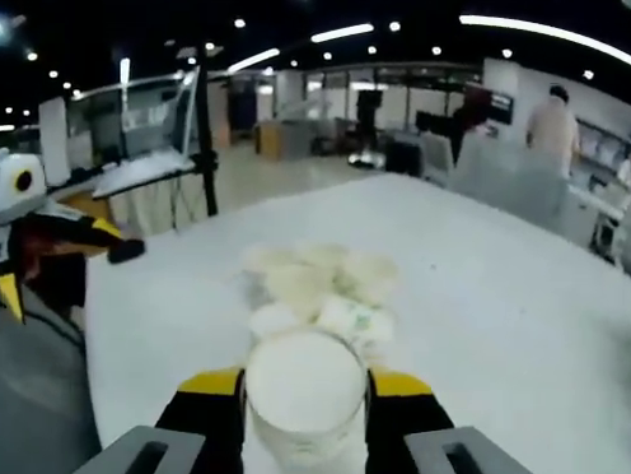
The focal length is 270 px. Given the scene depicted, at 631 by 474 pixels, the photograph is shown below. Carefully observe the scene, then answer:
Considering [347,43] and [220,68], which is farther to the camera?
[220,68]

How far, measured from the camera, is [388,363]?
11.55 inches

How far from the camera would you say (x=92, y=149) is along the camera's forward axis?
4129 millimetres

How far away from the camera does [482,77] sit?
12.123 feet

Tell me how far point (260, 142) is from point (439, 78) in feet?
13.277

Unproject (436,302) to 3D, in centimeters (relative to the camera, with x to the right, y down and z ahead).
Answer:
(19.7, 10.3, 39.5)

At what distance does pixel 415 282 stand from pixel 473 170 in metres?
0.773

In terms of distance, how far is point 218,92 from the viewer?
212.82 inches

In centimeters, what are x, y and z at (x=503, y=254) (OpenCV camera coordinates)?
(46.2, 3.5, 54.8)

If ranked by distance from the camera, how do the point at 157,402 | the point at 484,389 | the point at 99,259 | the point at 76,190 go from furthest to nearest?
1. the point at 76,190
2. the point at 99,259
3. the point at 484,389
4. the point at 157,402

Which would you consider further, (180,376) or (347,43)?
(347,43)

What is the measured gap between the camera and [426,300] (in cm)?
40.4

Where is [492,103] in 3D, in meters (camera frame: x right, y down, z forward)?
(1.901, -1.440, 2.170)

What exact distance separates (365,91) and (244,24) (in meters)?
2.549

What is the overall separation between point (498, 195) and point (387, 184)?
45.9 centimetres

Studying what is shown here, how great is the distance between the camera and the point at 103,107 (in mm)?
3960

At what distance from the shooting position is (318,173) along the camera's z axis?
14.433 ft

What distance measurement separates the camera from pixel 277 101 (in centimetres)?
561.8

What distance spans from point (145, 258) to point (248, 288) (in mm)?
269

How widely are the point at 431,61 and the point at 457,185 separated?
510.0 centimetres

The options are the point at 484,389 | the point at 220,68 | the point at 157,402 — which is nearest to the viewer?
the point at 157,402

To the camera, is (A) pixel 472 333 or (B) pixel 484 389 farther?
(A) pixel 472 333

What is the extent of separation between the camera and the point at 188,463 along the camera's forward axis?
1.63 inches
